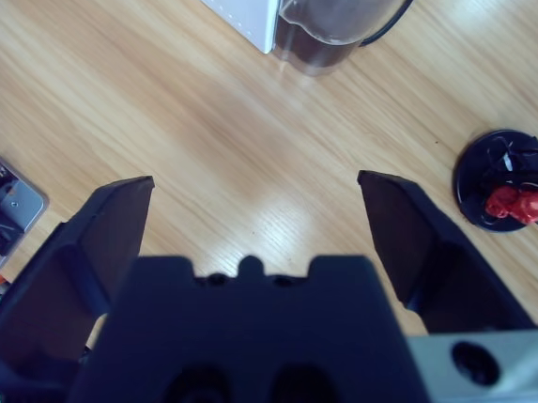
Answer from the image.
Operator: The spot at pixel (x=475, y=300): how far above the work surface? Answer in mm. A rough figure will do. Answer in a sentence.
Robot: Its height is 239 mm.
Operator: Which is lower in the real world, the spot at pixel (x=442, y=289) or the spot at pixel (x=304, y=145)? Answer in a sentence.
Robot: It's the spot at pixel (x=304, y=145).
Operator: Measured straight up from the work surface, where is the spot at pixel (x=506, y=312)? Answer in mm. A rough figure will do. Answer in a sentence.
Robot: It's 247 mm up.
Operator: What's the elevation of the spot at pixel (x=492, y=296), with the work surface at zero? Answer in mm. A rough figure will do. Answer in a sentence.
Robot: Its height is 243 mm.
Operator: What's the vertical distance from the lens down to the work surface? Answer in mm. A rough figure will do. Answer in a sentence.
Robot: It's 304 mm up.
